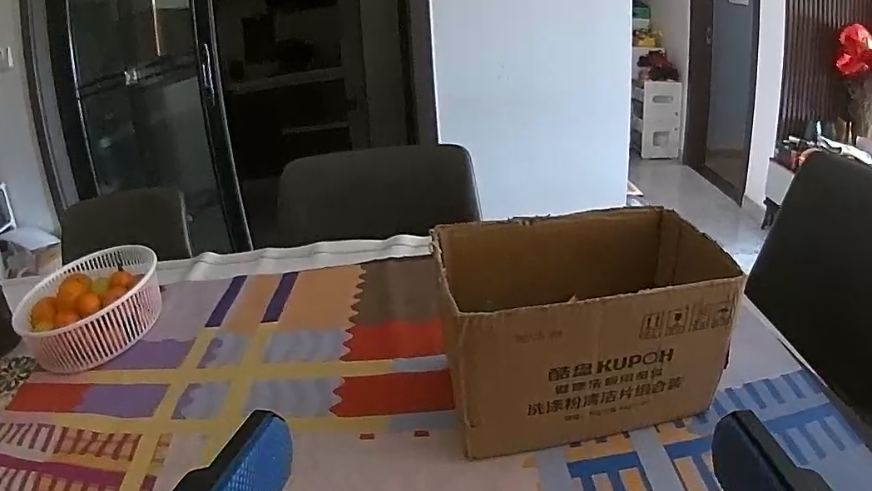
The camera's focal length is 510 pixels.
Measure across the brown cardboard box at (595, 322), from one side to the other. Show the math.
Actual span ≈ 20.3 cm
Edges: (583, 213), (609, 433)
Apparent span = √((609 - 583)² + (433 - 213)²) = 222 px
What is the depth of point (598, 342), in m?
0.36
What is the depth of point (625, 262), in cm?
50.7
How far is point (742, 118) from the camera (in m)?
3.14
